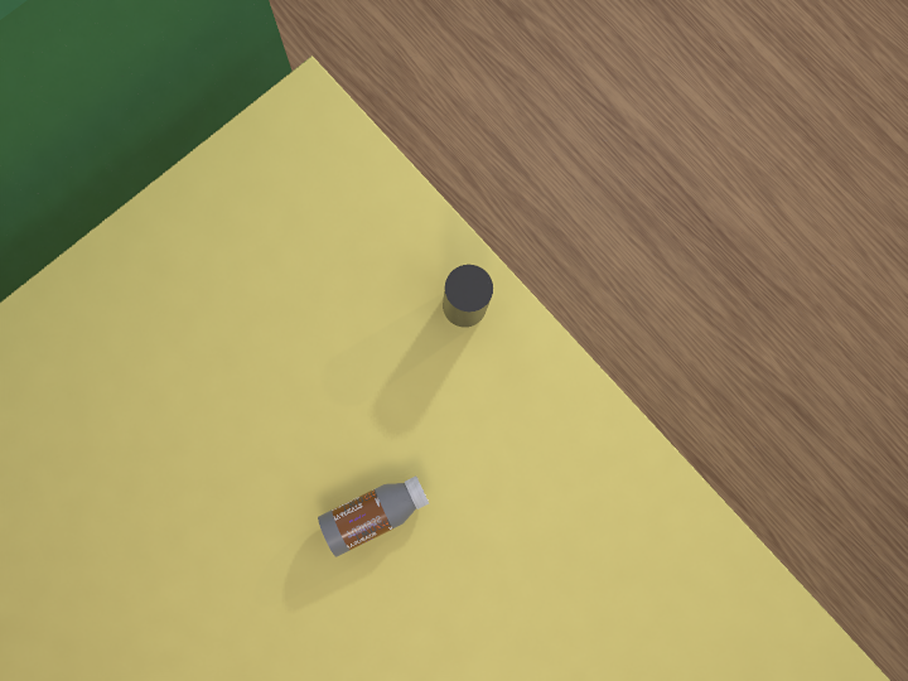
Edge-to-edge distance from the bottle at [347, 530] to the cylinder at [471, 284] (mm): 160
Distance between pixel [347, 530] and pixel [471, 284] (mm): 262
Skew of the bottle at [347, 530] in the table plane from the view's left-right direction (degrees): 26
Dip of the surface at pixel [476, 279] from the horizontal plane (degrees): 0
